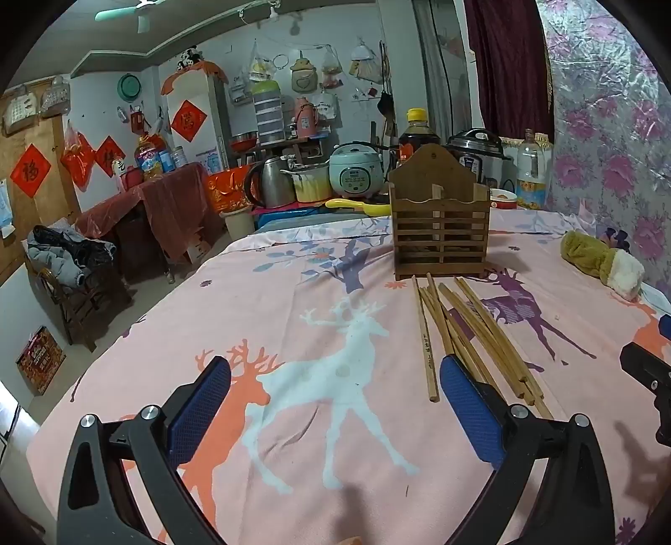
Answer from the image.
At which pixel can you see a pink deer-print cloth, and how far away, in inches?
(293,293), 14.2 inches
